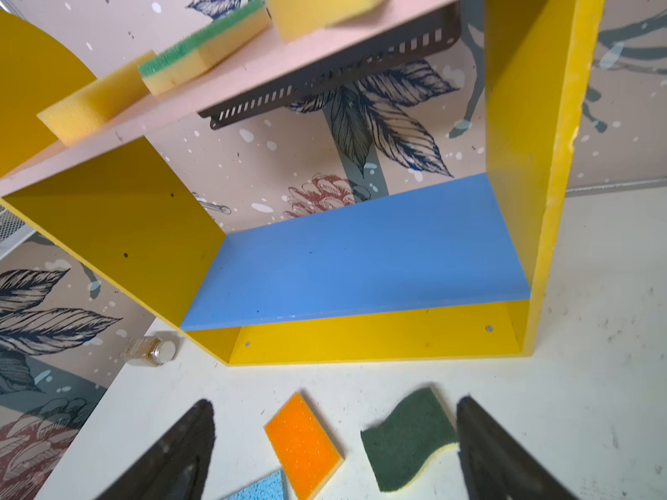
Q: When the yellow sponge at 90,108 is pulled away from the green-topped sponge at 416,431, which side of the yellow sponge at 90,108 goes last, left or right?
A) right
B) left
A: A) right
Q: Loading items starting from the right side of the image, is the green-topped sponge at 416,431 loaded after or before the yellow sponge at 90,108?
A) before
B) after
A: A) before
